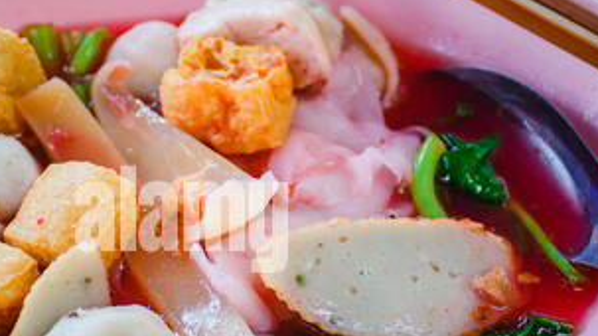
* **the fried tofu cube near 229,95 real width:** 3.2 centimetres
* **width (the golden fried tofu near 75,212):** 2.9 centimetres
